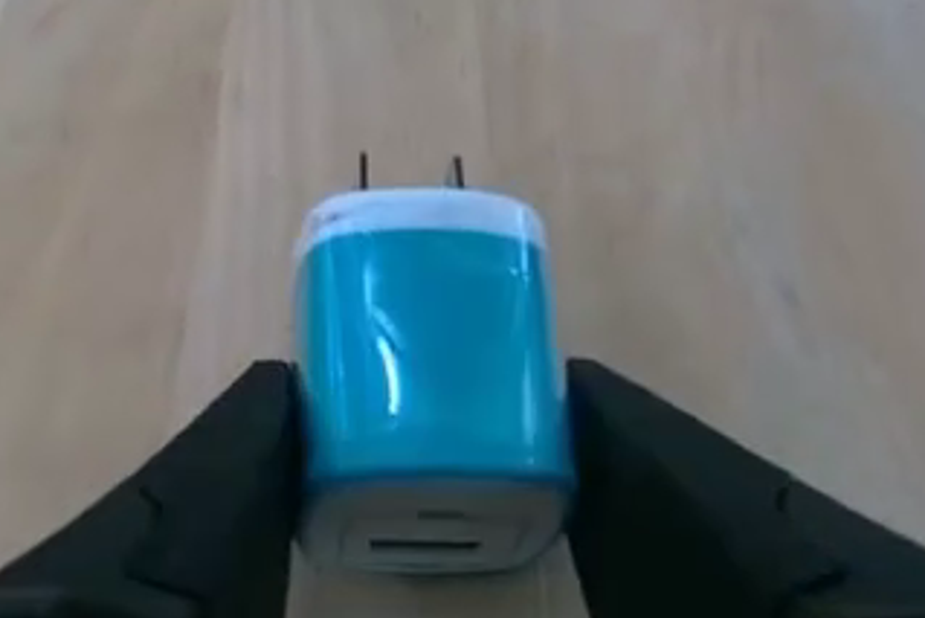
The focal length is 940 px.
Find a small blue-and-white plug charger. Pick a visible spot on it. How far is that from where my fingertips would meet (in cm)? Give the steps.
Where the fingertips would meet: at (419, 396), depth ≈ 11.0 cm
Small blue-and-white plug charger: at (433, 352), depth ≈ 9.5 cm
Ahead = object depth − fingertip depth = 9.5 − 11.0 = -1.5 cm
Right of the fingertips ≈ 0.0 cm
Down from the fingertips ≈ -0.7 cm
Straight-line distance = √(ahead² + right² + down²) = √((-1.5)² + 0.0² + (-0.7)²) = 1.7 cm
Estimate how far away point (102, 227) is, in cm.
14.9
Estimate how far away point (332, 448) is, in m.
0.092
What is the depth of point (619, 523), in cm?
8.4
